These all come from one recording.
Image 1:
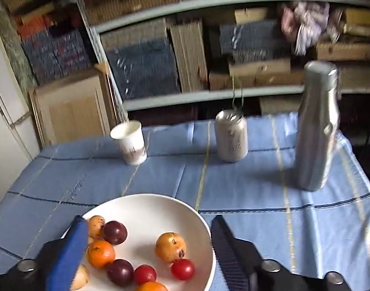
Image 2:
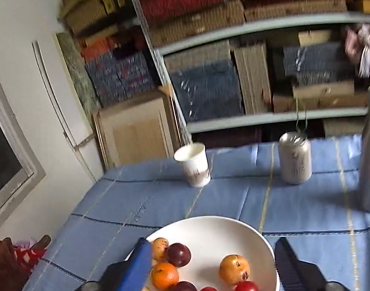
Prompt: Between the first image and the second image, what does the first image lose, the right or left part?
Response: left

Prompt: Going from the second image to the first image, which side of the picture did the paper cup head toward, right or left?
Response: left

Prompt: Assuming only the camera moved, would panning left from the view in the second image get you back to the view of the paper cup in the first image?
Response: no

